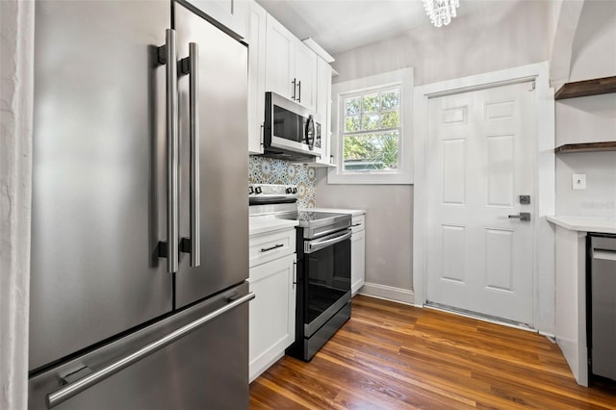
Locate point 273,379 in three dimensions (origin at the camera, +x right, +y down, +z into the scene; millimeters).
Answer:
(-202, 1033, 1753)

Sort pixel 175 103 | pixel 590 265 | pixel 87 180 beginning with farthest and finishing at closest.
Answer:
1. pixel 590 265
2. pixel 175 103
3. pixel 87 180

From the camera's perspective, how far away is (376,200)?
3.06 metres

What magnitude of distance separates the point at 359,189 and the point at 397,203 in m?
0.43

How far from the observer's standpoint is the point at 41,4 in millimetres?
609

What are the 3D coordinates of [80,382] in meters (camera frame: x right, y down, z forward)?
(-0.51, 0.40, 0.66)

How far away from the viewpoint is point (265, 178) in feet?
8.61

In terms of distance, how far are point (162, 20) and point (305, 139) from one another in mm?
1679

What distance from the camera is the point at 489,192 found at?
2.58m

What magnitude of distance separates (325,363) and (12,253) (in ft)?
6.01

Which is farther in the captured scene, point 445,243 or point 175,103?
point 445,243

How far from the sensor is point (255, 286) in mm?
1582

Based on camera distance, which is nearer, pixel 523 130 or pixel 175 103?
pixel 175 103

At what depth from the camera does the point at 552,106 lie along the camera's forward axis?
225cm

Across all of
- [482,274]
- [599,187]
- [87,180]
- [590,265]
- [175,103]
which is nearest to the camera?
[87,180]

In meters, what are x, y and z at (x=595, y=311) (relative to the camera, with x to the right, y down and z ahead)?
(1.61, 0.60, 1.66)

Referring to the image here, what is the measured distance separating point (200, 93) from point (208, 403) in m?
1.06

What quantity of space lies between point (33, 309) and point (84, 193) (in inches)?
10.0

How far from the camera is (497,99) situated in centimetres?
254

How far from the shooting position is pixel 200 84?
96cm

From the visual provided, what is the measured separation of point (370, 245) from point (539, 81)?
1981 millimetres

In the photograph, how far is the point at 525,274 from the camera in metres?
2.45

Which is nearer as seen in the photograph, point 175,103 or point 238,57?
point 175,103
